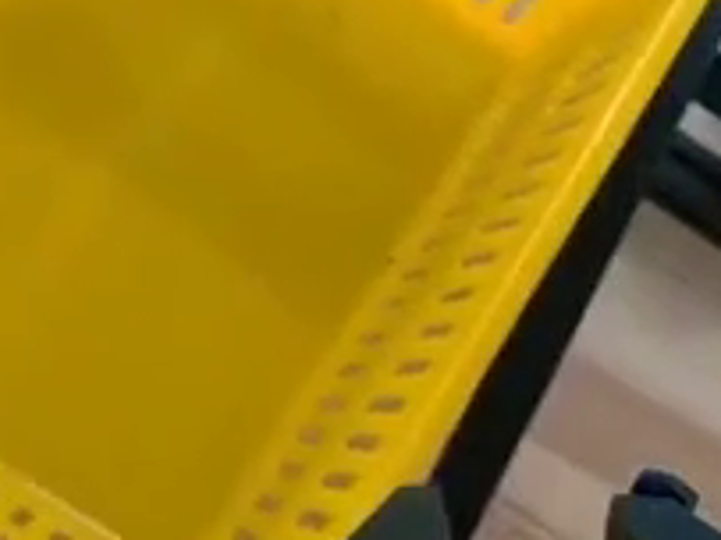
What's the distance from my viewpoint to the spot at (x=264, y=222)?
Answer:
8.7 in.
Not the pixel distance, the real one: how far is the spot at (x=271, y=381) from the spot at (x=264, y=222)?
Answer:
1.2 in.
What's the spatial distance between the spot at (x=44, y=26) and the spot at (x=374, y=367)?
Answer:
3.5 in.
